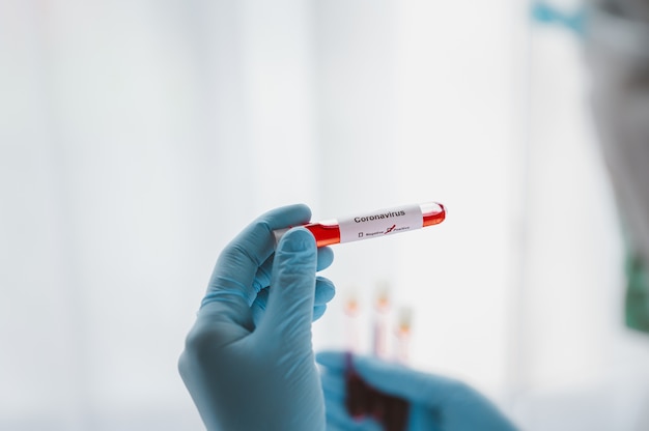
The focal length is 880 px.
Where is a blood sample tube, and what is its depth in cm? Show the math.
Pixel: (374, 223)
Opposite edges: (277, 239), (445, 212)
Size in pixels = sqrt((445 - 277)**2 + (239 - 212)**2) = 170 px
Physical size ~ 9.3 cm
Distance = focal length * physical size / size in pixels = 880 * 9.3 / 170 = 48.1 cm
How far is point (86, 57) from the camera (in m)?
0.63
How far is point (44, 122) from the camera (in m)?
0.63
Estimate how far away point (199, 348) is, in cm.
43.1
